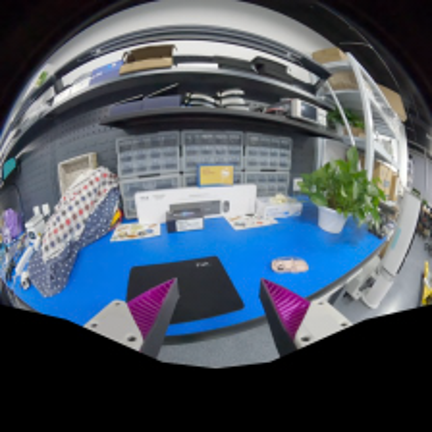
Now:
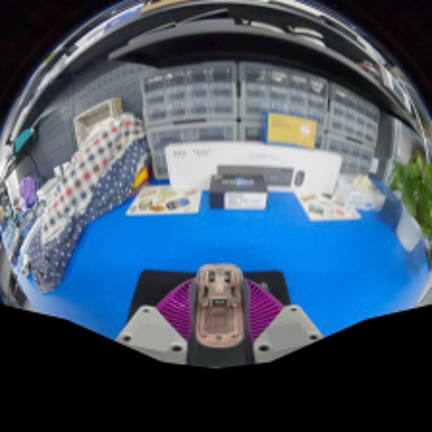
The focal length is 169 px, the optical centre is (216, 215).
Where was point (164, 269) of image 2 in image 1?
[145, 265]
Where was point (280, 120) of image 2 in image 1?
[207, 169]
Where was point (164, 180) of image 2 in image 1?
[133, 219]
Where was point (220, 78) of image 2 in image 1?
[169, 143]
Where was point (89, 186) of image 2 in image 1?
[82, 219]
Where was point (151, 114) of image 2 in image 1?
[122, 170]
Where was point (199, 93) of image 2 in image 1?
[155, 155]
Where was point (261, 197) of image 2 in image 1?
[199, 221]
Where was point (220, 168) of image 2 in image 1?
[171, 206]
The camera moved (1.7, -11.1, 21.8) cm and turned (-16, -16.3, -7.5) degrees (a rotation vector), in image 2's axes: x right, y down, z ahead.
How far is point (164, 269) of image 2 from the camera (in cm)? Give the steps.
In image 1: (145, 265)
Lens distortion: too large to triangulate
Depth by eye ≈ 29.8 cm
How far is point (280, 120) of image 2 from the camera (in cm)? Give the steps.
In image 1: (207, 169)
Lens distortion: too large to triangulate
Depth by eye ≈ 36.0 cm
